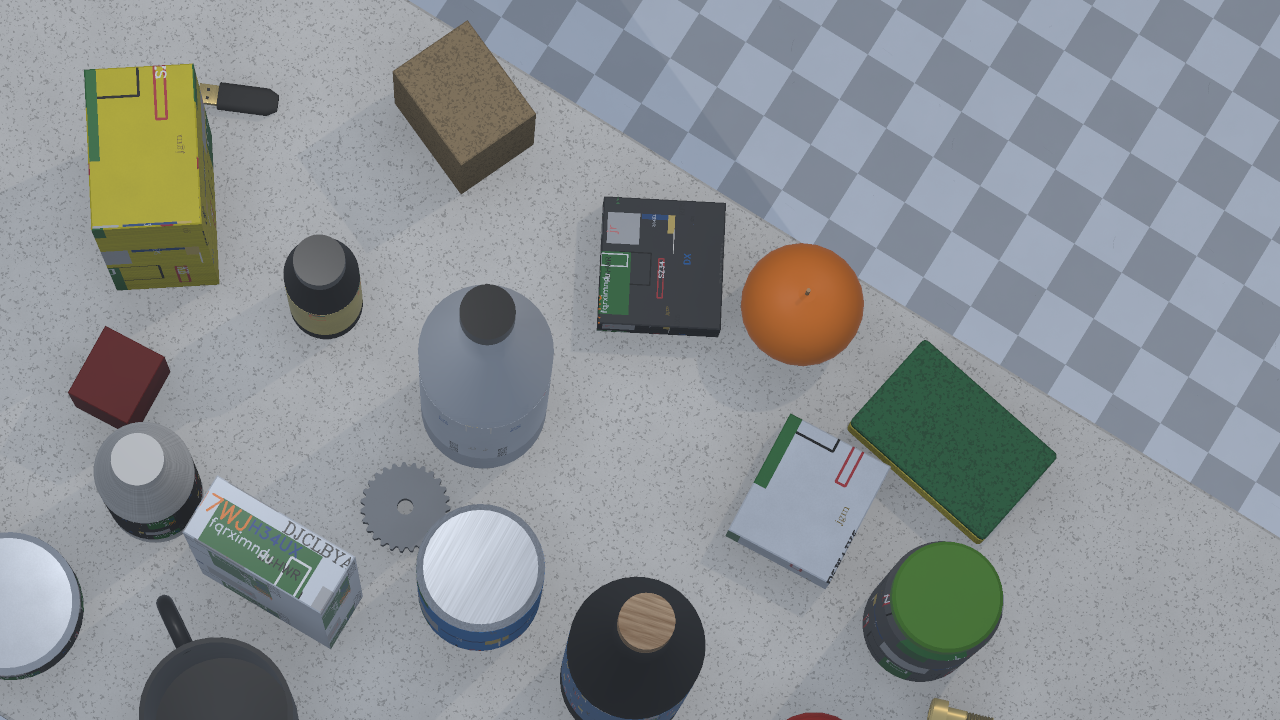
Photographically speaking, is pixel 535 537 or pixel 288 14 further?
pixel 288 14

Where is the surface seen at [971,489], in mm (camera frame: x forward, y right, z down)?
(2389, 199, 78)

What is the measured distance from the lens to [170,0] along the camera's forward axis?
2448 millimetres

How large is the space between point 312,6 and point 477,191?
154 millimetres

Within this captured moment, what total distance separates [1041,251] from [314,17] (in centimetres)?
110.1

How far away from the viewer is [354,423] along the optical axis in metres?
2.406

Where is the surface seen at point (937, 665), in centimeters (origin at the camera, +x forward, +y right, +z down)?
(229.4, 17.1, 17.6)

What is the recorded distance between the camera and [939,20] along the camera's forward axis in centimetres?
343.3

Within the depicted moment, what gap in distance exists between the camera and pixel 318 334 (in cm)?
240.1

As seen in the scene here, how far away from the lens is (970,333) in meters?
3.385

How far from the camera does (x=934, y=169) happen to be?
3.409 meters

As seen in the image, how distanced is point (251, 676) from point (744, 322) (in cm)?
36.2

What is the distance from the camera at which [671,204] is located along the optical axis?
2412 mm

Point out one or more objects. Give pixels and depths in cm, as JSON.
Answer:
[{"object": "block", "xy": [119, 380], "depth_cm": 235.2}, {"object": "can", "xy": [480, 577], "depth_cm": 228.2}]

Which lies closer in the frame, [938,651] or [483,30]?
[938,651]

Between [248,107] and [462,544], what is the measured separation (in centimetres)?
32.6

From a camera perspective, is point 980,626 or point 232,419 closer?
point 980,626

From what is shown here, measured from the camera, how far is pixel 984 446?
2394 mm
